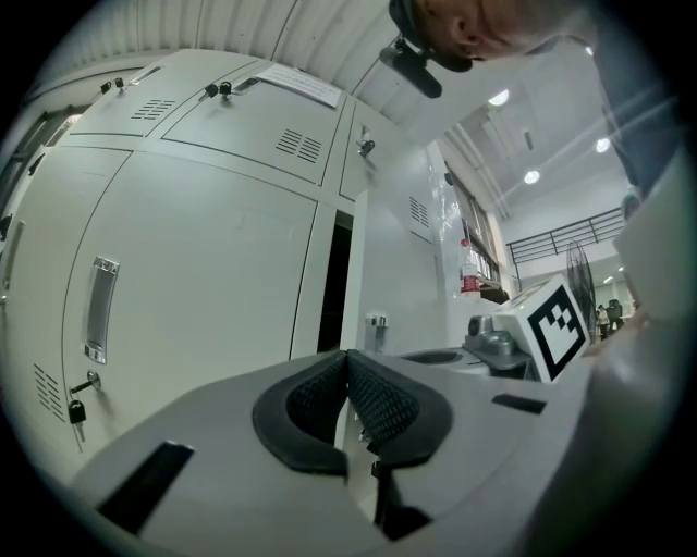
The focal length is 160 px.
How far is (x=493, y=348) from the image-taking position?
10.0 cm

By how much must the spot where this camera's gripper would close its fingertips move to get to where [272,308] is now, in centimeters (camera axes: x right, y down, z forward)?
(-8.7, -1.8, 5.3)

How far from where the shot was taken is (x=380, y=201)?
28.9 centimetres

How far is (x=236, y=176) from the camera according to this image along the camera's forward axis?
0.541 feet

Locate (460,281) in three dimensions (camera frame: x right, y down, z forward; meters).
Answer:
(0.387, 0.022, 0.500)

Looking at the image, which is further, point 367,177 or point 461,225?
point 461,225

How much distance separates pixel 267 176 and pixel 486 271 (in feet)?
13.911

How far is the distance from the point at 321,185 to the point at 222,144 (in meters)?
0.159

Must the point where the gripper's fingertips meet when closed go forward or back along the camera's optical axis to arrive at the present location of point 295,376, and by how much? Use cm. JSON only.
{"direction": "back", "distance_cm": 3.9}

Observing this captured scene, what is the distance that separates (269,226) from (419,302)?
27.3 cm

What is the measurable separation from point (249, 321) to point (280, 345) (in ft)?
0.132

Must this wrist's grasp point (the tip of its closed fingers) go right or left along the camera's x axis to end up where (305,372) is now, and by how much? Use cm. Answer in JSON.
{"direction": "left", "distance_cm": 3.0}

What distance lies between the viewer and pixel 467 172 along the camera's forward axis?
3274 mm

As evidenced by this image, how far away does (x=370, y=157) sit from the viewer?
308 millimetres

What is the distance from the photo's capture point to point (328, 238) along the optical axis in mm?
216

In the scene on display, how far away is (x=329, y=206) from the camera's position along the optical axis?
0.228m

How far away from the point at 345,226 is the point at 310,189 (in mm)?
78

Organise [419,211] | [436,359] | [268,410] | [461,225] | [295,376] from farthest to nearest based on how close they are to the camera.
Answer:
[461,225] > [419,211] > [436,359] > [295,376] > [268,410]

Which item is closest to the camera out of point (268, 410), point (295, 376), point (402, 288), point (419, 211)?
point (268, 410)

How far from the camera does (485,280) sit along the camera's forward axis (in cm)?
150.6

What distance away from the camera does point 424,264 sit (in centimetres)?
32.1

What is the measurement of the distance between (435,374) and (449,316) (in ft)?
1.042

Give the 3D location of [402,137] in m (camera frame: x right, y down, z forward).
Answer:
(0.179, -0.449, 0.429)

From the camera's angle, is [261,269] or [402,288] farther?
[402,288]

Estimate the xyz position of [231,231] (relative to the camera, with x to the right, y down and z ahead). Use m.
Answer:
(-0.126, -0.048, 0.154)

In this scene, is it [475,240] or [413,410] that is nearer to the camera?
[413,410]

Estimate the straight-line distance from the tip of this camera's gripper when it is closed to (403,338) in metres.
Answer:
0.167
